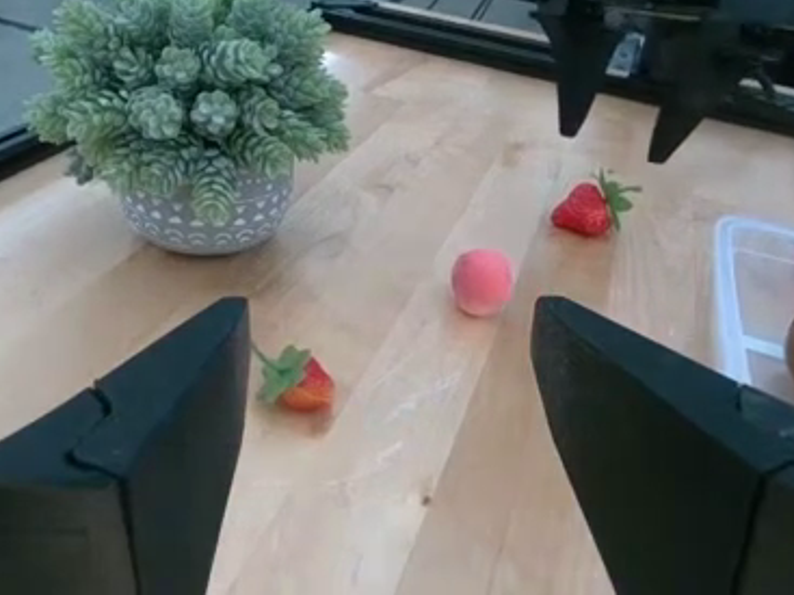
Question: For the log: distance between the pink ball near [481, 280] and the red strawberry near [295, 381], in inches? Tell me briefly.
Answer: Roughly 4.5 inches.

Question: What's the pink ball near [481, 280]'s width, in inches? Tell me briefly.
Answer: I'd say 1.1 inches.

